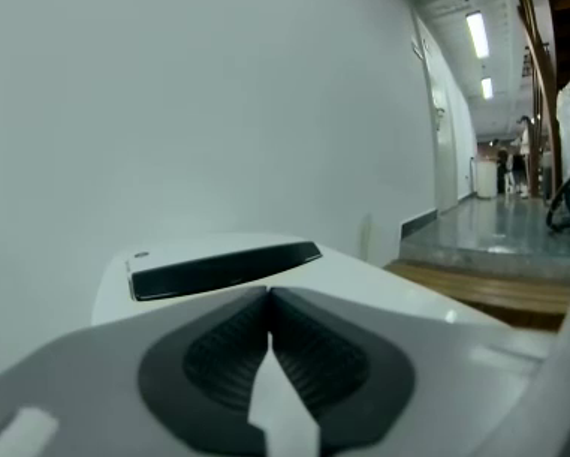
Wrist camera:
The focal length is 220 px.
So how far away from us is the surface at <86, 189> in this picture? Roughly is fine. I'd say 33 centimeters.
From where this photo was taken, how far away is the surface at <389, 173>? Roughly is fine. Maybe 110 centimeters.
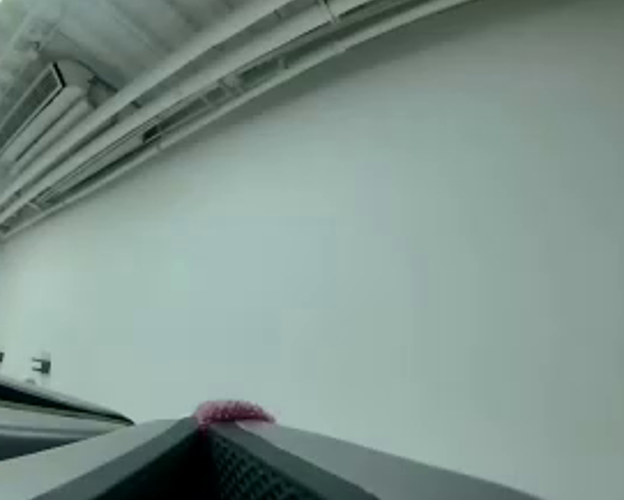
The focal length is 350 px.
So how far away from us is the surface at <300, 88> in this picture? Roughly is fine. I'd say 177 centimeters.
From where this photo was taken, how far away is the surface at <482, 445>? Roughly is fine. Maybe 94 centimeters.
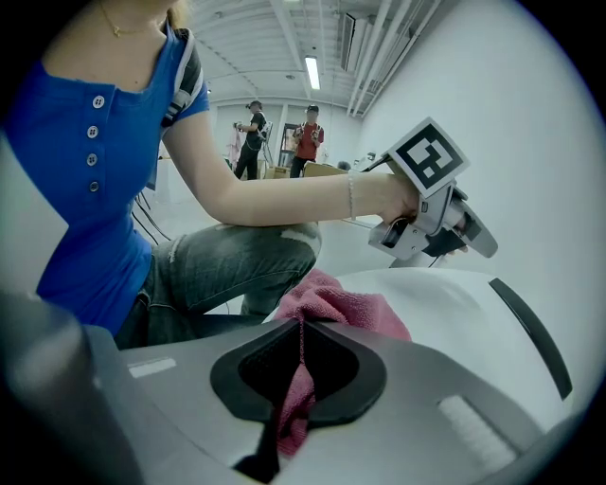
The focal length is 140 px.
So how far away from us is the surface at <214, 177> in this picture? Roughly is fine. I'd say 20 centimeters.
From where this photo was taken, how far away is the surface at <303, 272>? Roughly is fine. Maybe 28 centimeters.
